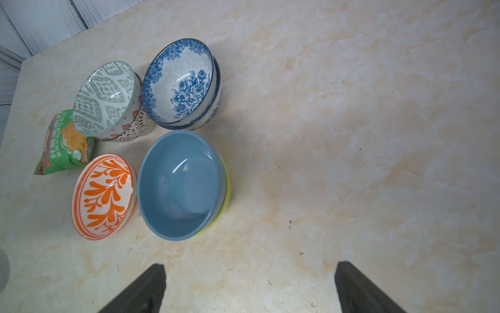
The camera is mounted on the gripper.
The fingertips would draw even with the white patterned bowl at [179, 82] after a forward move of 24.7 centimeters.
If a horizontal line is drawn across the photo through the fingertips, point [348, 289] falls below it.
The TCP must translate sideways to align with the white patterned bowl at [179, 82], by 11.3 centimeters left.
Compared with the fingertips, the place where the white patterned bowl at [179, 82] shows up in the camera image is higher.
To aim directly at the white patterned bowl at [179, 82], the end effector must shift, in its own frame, up.
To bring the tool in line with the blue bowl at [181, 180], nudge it left.
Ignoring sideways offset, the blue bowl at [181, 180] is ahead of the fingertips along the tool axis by 14.4 centimeters.
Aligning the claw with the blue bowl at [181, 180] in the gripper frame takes 9.4 centimeters left and 4.3 centimeters down.
